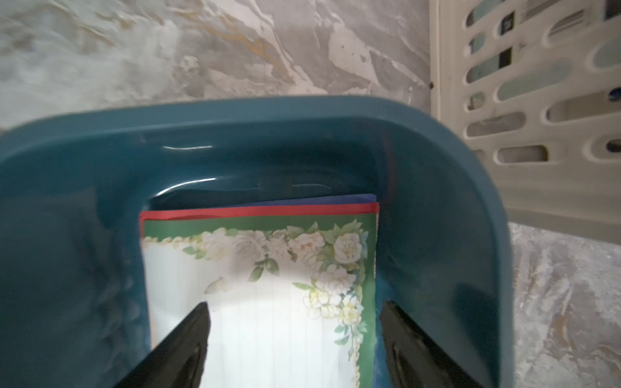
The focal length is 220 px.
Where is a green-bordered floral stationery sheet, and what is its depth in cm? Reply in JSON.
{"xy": [281, 274], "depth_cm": 11.1}
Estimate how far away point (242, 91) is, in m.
0.120
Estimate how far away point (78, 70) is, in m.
0.113
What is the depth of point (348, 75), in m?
0.124
